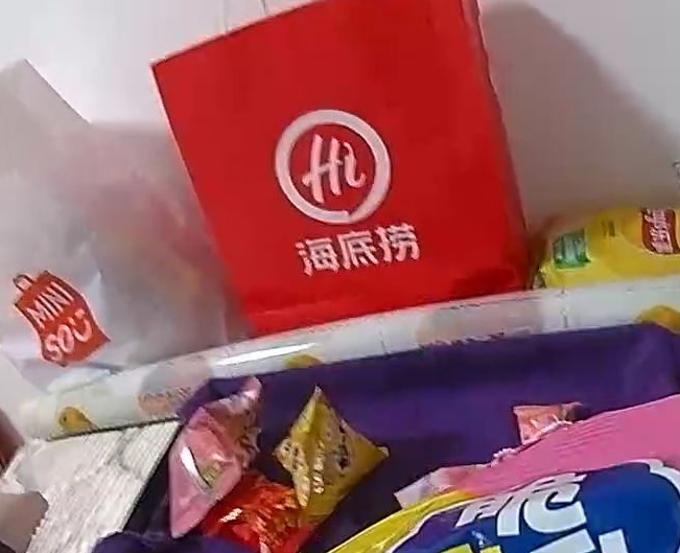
distance from camera to the surface at x=72, y=295? (in centimeters) Round it. Answer in JSON.

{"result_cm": 53}

distance from camera to the surface at x=604, y=438? (in centimeters) Round it. Answer in JSON.

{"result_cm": 8}

distance from camera to the surface at x=203, y=379? (in centimeters) Round it. Answer in JSON.

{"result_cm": 49}

distance from camera to the surface at x=51, y=384? (in centimeters) Round it. Answer in JSON.

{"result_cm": 58}

